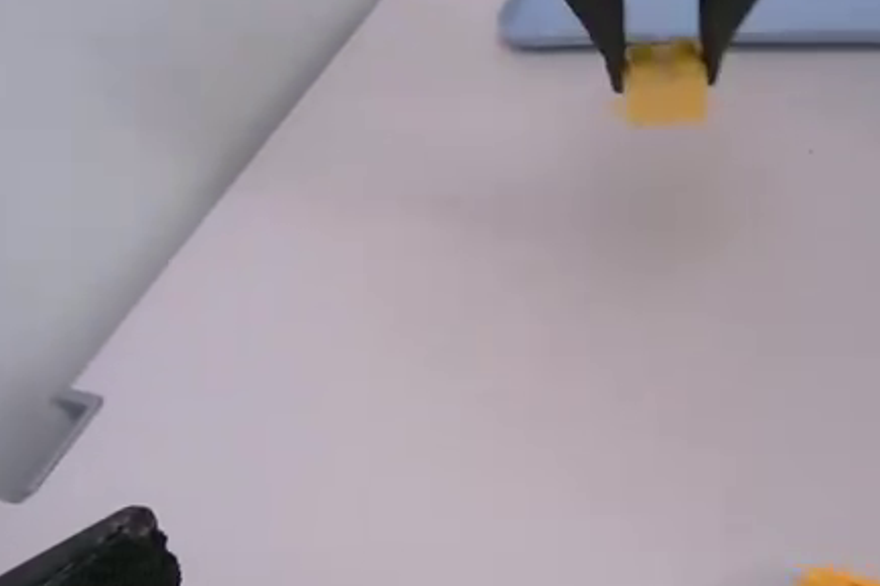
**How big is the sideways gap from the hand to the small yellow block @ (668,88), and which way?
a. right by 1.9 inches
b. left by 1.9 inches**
a

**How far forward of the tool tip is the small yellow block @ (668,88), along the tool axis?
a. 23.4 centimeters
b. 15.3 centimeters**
a

